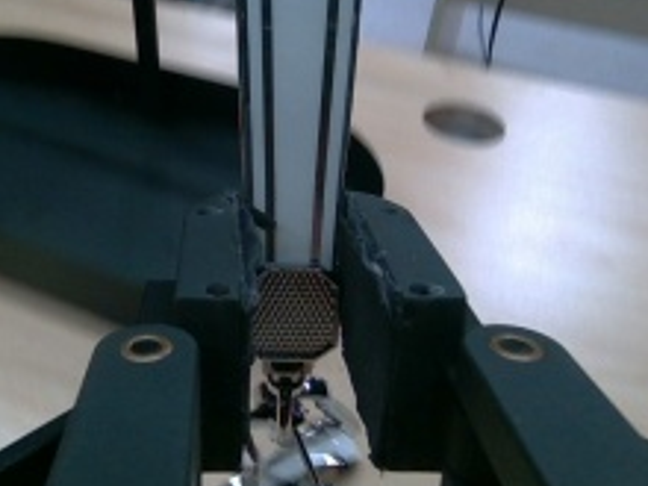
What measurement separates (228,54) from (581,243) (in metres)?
0.257

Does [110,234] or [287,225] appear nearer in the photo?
[287,225]

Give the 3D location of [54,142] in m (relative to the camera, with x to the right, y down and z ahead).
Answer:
(-0.147, -0.054, 0.331)

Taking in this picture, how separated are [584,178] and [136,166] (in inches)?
9.45

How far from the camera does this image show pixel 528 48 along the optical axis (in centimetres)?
189.0

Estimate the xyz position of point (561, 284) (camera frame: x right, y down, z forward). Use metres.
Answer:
(0.102, 0.018, 0.296)

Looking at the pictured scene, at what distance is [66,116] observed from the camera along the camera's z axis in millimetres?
351

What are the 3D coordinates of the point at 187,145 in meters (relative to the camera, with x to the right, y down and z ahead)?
(-0.075, -0.053, 0.339)

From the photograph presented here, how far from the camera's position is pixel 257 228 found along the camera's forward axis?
9.6 cm

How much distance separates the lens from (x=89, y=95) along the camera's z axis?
0.362m

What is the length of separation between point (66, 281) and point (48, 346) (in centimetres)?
2.5

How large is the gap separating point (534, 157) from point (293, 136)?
311 millimetres

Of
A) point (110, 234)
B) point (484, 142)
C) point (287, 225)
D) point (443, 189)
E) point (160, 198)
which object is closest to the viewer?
point (287, 225)

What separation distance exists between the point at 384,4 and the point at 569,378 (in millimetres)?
2456

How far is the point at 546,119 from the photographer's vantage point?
0.410 meters

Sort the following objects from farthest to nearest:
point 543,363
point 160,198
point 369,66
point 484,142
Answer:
point 369,66
point 484,142
point 160,198
point 543,363

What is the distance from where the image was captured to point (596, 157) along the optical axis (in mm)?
382

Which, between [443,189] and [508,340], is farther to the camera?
[443,189]

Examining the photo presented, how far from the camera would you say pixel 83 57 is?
1.159ft

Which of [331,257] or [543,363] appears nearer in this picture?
[543,363]

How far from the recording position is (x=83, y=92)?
36.2cm

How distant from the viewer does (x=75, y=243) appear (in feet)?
0.906

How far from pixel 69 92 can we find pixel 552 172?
0.279 meters
